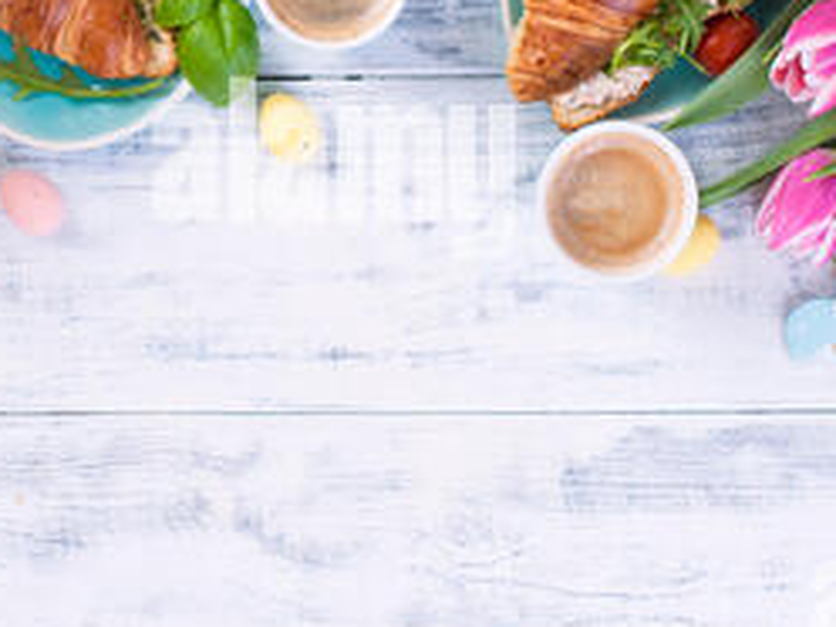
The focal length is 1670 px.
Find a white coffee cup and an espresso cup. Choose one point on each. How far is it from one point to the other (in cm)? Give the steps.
White coffee cup: pixel (672, 173), depth ≈ 69.1 cm
Espresso cup: pixel (618, 200), depth ≈ 70.5 cm
Difference in the image plane ≈ 2.3 cm
Depth difference = 70.5 − 69.1 = 1.4 cm
Distance = √(difference in the image plane² + depth difference²) = √(2.3² + 1.4²) = 2.7 cm
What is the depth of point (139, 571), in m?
0.74
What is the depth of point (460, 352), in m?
0.73
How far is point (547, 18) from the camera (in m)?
0.67
